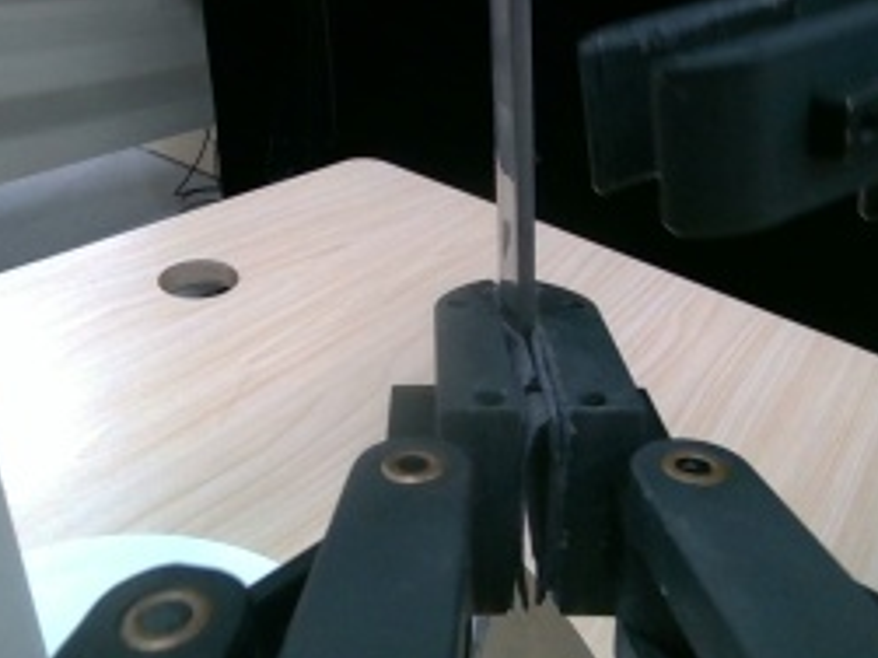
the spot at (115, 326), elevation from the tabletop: 0 mm
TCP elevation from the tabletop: 189 mm
